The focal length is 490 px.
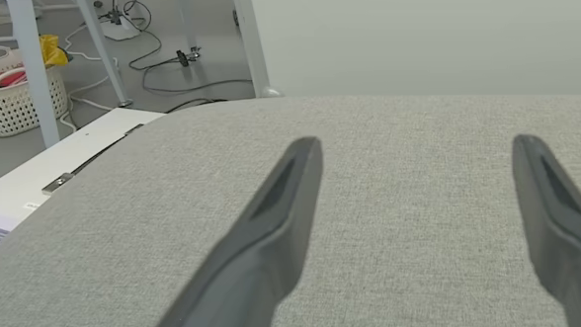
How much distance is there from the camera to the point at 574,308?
7.0cm

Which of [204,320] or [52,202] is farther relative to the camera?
[52,202]

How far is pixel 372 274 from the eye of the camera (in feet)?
0.913

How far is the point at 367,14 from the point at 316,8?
0.076 meters

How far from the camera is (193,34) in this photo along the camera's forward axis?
1.710 meters

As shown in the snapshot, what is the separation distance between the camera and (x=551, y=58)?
23.36 inches

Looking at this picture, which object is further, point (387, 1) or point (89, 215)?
point (387, 1)

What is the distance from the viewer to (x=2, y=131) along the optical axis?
57.55 inches

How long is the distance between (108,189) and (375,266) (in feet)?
0.816

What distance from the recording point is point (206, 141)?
1.510 ft

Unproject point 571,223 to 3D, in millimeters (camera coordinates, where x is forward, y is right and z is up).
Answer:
(73, 46, -10)

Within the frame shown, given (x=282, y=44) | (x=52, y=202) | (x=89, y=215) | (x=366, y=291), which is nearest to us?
(x=366, y=291)

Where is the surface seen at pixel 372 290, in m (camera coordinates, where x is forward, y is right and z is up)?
(0.268, 0.045, -0.070)

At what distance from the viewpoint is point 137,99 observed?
151.9cm

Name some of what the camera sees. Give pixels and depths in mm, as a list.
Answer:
- basket [13, 96]: 1388 mm

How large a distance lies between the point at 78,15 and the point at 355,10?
6.486ft

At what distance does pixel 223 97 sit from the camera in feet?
4.670

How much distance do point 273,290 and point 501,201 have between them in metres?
0.258
